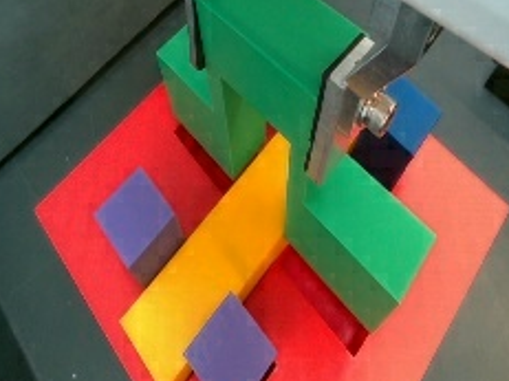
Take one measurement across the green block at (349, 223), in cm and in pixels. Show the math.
True size ≈ 5.3 cm
Edge pixels: (311, 262), (384, 189)
Size in pixels = √((384 - 311)² + (262 - 189)²) = 103 px
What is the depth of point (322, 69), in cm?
12.6
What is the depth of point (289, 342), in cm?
20.3
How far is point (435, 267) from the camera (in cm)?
21.6
